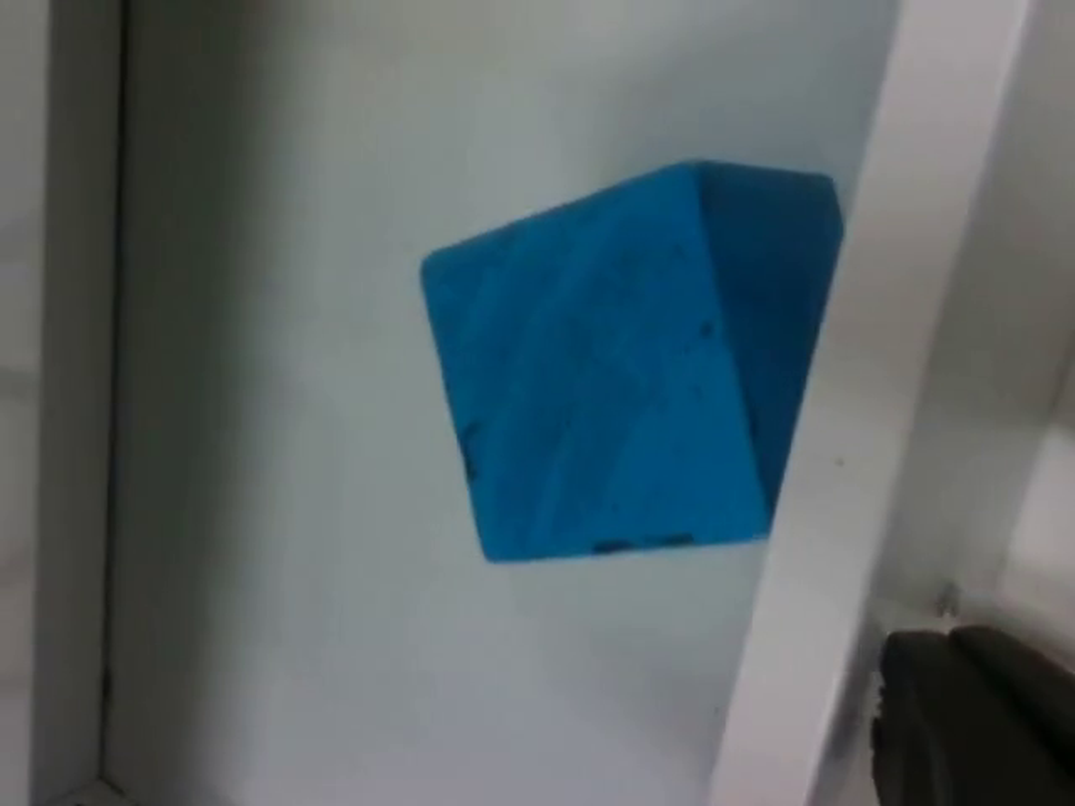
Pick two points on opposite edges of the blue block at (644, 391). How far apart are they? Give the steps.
Real size ≈ 5.0 cm
Endpoints: (625, 181), (658, 547)
Size in pixels = √((658 - 625)² + (547 - 181)²) = 367 px
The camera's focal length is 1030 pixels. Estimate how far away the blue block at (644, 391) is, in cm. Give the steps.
Distance = focal length × real size / size in pixels = 1030 × 5.0 / 367 = 14.0 cm
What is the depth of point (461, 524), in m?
0.238
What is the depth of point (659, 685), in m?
0.215
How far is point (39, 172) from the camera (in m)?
0.179
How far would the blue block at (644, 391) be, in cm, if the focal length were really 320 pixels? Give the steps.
Distance = focal length × real size / size in pixels = 320 × 5.0 / 367 = 4.4 cm
